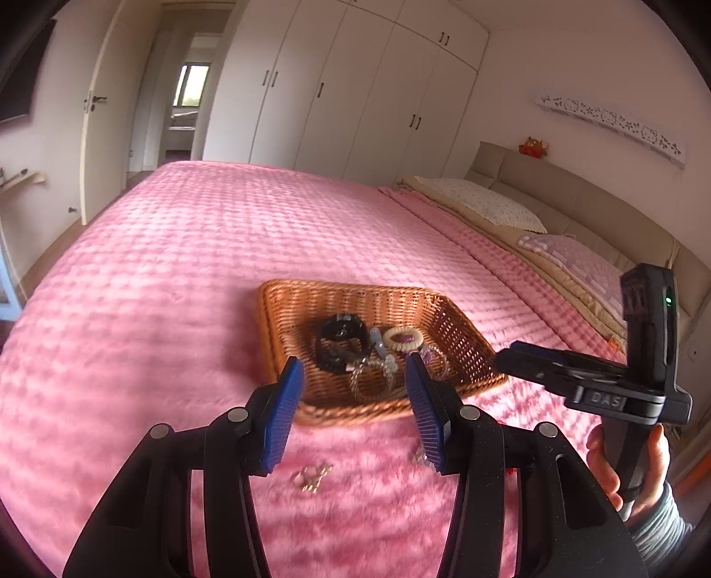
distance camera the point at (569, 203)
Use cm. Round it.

116 centimeters.

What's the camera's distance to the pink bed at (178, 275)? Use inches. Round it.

14 inches.

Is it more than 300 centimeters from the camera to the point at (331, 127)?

Nope.

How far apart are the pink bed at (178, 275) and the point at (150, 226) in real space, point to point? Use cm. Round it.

22 centimeters.

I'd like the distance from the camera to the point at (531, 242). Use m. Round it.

0.91 meters.

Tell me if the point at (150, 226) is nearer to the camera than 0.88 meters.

Yep.

